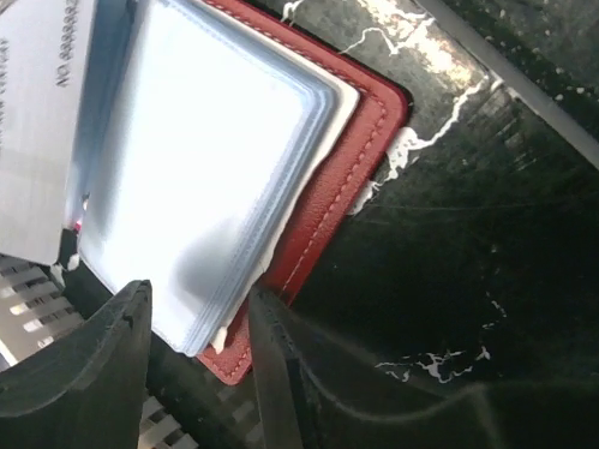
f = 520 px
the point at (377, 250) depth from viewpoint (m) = 0.131
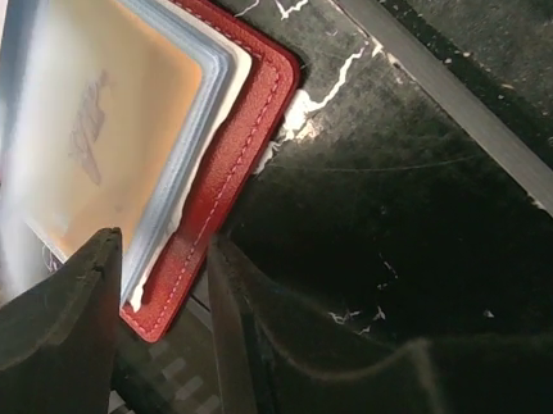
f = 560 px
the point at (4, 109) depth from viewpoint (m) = 0.166
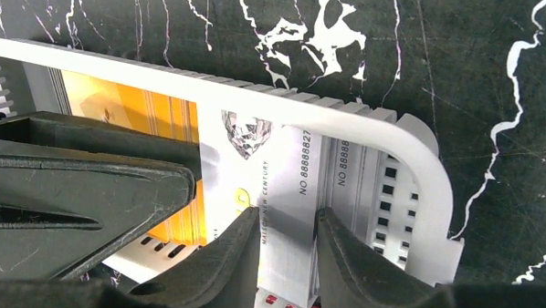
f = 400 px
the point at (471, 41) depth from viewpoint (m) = 0.115
